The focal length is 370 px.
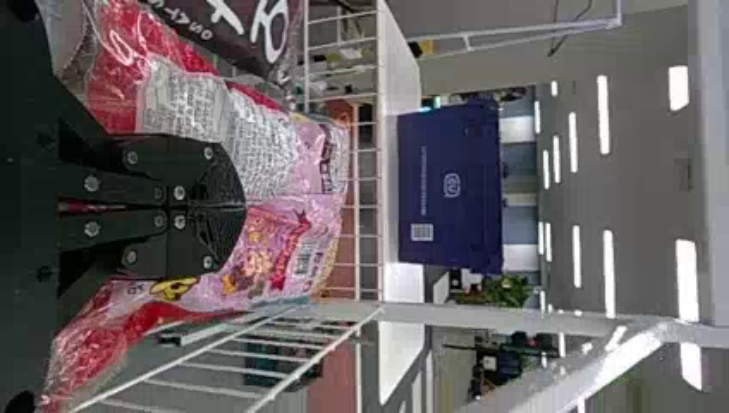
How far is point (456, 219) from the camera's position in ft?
3.82

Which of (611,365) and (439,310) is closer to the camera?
(611,365)

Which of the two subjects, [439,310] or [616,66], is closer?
[439,310]

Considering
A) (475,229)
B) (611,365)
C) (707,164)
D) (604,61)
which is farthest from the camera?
(604,61)

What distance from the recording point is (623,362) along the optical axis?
8.34 inches

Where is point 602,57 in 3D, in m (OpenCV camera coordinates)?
(1.291, -0.817, 2.054)

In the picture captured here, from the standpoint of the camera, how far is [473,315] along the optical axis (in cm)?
32.5

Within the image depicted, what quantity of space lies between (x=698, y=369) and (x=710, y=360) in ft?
0.60

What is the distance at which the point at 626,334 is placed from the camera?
9.31 inches

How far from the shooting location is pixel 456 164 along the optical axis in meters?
1.18

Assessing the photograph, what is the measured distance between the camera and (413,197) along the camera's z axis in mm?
1229

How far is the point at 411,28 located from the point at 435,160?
1.28m

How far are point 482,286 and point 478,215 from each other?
24.051 feet

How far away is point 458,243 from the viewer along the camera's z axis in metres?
1.16

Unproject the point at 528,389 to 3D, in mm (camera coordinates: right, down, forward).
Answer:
(68, 79, 159)

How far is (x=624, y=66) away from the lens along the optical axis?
83.61 inches

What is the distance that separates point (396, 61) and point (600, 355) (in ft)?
4.03

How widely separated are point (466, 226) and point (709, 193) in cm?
89.1

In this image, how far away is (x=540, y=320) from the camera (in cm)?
31.1

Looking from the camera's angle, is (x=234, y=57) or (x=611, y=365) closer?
(x=611, y=365)

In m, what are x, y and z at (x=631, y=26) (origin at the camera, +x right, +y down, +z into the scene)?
(1.276, -0.869, 1.802)

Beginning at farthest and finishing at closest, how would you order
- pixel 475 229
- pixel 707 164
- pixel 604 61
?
pixel 604 61 > pixel 475 229 > pixel 707 164

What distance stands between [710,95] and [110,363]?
396 mm
